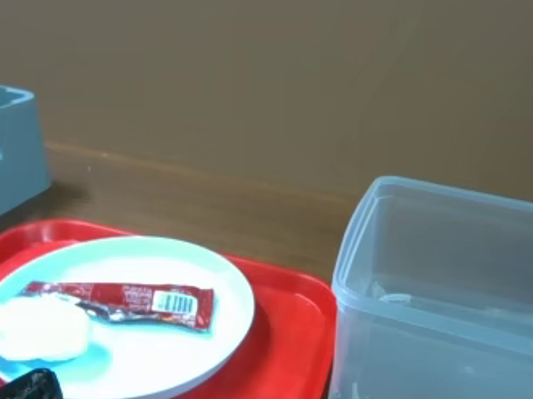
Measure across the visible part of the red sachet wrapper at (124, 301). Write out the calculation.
True size ≈ 13.8 cm
Opposite edges: (21, 291), (211, 310)
Size in pixels = √((211 - 21)² + (310 - 291)²) = 191 px
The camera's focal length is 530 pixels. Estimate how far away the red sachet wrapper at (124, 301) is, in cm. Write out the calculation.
Distance from the camera = focal length × true size / size in pixels = 530 × 13.8 / 191 = 38.3 cm
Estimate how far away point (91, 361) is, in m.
0.338
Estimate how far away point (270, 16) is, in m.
0.569
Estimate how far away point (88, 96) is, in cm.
65.7
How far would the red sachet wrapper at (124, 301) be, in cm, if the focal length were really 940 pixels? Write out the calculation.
Distance from the camera = focal length × true size / size in pixels = 940 × 13.8 / 191 = 67.9 cm
